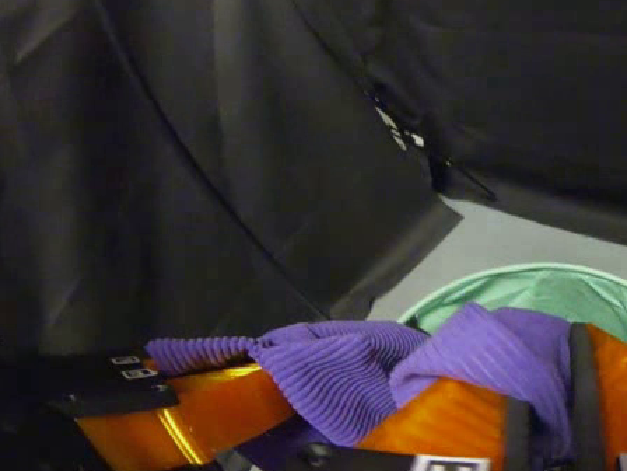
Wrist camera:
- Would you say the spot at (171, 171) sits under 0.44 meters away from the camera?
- no
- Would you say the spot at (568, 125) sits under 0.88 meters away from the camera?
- yes
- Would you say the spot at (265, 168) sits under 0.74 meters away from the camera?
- no
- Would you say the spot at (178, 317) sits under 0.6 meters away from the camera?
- no
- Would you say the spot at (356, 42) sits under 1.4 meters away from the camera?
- yes
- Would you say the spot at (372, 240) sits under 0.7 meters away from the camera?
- no
